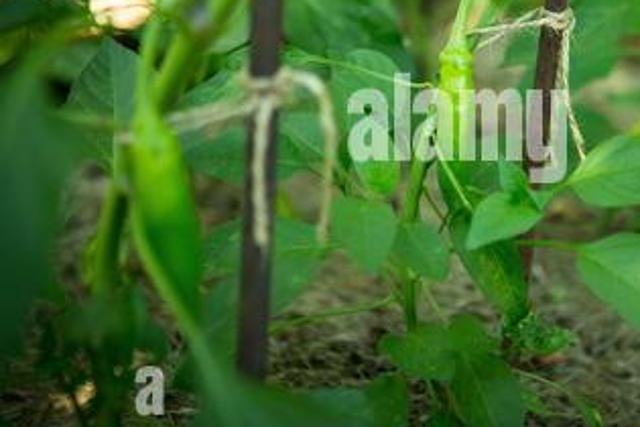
How much distance lies between the green pepper at [163, 208] and the plant stem at [411, 218], point to point? A rough figure will do.
roughly 8 inches
For this image, is the green leaf at [301, 409] less than 60 inches away from the camera?
Yes
Judge whether the plant stem at [411, 218] lies more than 19 inches away from the camera.
Yes
